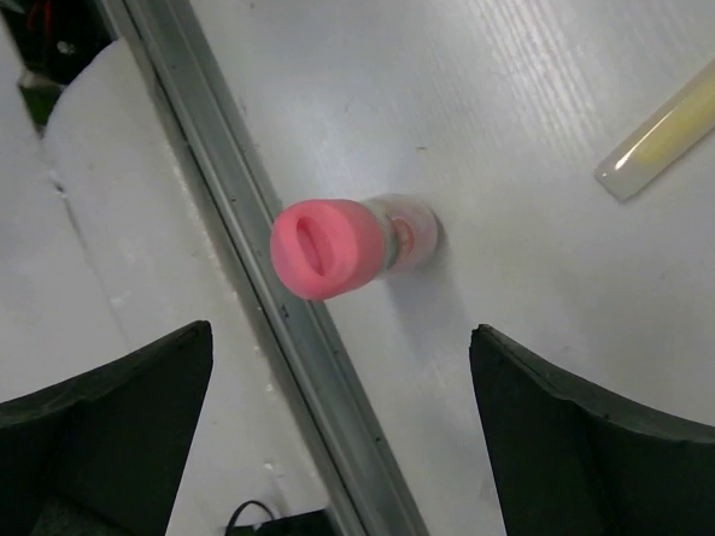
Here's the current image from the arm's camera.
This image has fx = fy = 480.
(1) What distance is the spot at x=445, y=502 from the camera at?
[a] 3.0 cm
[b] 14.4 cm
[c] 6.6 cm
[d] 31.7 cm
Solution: [d]
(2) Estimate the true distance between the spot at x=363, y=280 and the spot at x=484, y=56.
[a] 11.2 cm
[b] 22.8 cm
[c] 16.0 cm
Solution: [c]
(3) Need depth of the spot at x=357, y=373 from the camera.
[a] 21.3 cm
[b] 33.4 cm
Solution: [b]
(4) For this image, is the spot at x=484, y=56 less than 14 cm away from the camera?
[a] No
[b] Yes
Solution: [a]
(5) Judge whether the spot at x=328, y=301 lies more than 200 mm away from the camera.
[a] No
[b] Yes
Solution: [b]
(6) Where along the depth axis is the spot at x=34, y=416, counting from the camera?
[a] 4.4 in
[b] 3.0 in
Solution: [b]
